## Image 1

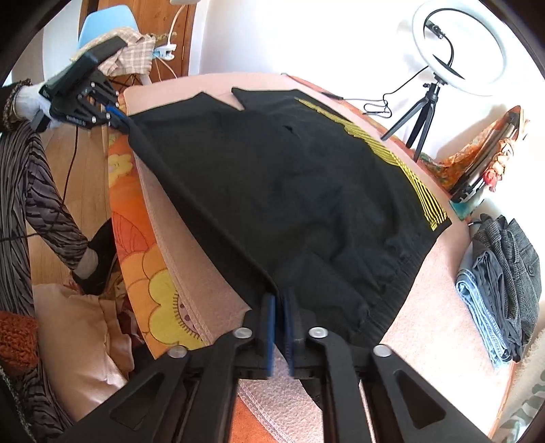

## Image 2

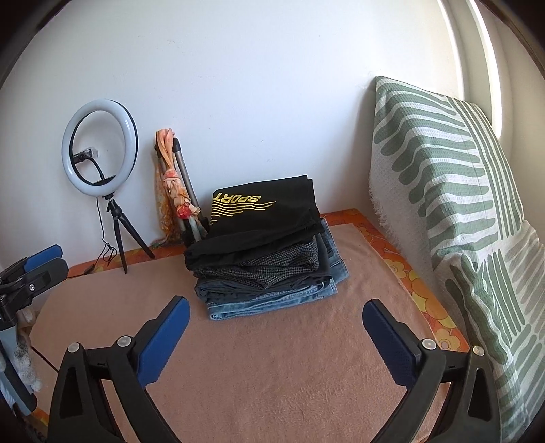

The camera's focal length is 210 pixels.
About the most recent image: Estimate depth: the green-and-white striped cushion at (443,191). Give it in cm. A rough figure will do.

34

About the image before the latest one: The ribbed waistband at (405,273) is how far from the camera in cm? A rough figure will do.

19

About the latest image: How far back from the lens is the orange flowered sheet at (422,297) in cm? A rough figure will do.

33

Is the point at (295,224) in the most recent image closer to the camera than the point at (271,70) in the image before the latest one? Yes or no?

Yes

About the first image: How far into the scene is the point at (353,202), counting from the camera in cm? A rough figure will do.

22

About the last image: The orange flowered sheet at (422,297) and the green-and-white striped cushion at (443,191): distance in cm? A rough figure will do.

23

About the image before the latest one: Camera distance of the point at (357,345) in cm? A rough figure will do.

15

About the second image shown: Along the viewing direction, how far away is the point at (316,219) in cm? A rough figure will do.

32

